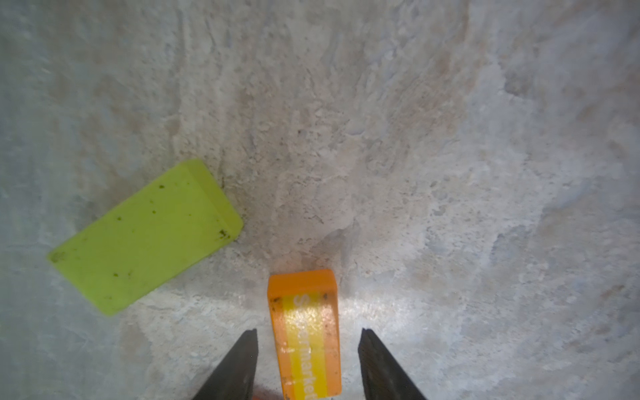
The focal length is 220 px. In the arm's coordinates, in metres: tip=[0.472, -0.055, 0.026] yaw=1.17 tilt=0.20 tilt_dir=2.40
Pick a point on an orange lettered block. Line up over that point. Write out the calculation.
Orange lettered block: at (302, 301)
Going straight down, the gripper lands at: (307, 337)
Gap right in the image ≈ -0.002 m
Gap up in the image ≈ 0.018 m
Image right, in the arm's axes = (cos(yaw), sin(yaw)) = (cos(1.17), sin(1.17)) = (0.390, 0.921)
Image up, in the arm's axes = (-sin(yaw), cos(yaw)) = (-0.921, 0.390)
Move = gap right × image right + gap up × image up = -0.002 × (0.390, 0.921) + 0.018 × (-0.921, 0.390) = (-0.017, 0.005) m
Goal = tip + move = (0.472, -0.055) + (-0.017, 0.005) = (0.455, -0.050) m
Length of the move = √((-0.017)² + 0.005²) = 0.018 m
Already lined up (within 0.02 m)? 0.018 < 0.02, so yes
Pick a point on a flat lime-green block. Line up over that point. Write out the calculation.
Flat lime-green block: at (145, 235)
Going straight down, the gripper lands at: (307, 337)
Gap right in the image ≈ -0.057 m
Gap up in the image ≈ 0.047 m
Image right, in the arm's axes = (cos(yaw), sin(yaw)) = (cos(1.17), sin(1.17)) = (0.390, 0.921)
Image up, in the arm's axes = (-sin(yaw), cos(yaw)) = (-0.921, 0.390)
Move = gap right × image right + gap up × image up = -0.057 × (0.390, 0.921) + 0.047 × (-0.921, 0.390) = (-0.066, -0.034) m
Goal = tip + move = (0.472, -0.055) + (-0.066, -0.034) = (0.406, -0.089) m
Length of the move = √((-0.066)² + (-0.034)²) = 0.074 m
Already lined up (within 0.02 m)? 0.074 ≥ 0.02, so no
